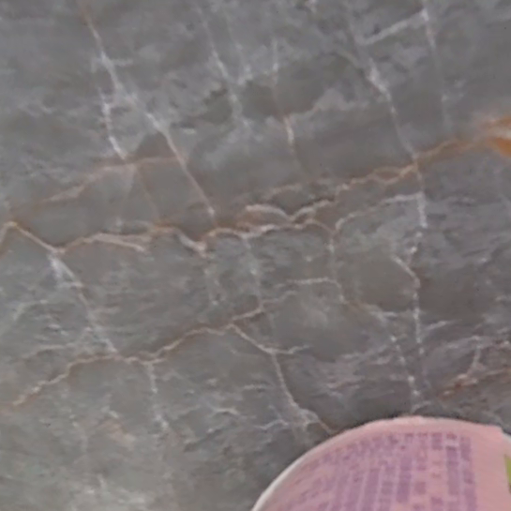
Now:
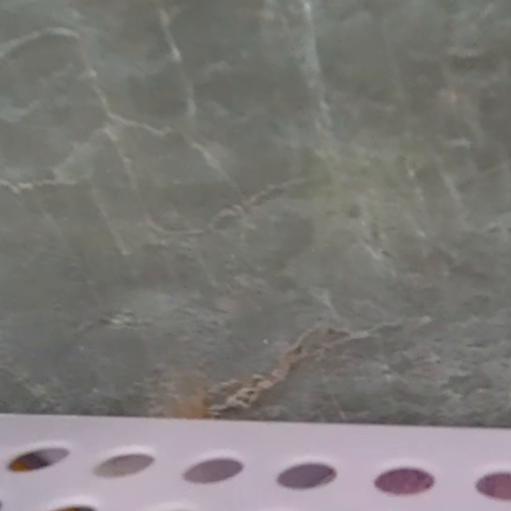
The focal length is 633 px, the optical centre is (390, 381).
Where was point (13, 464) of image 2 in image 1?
out of view
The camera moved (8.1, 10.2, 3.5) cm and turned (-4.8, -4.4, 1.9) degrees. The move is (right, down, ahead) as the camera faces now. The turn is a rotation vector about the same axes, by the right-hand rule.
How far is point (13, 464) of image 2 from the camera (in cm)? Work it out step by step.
Same point in image 1: out of view, so can't triangulate
Estimated depth ≈ 10.2 cm
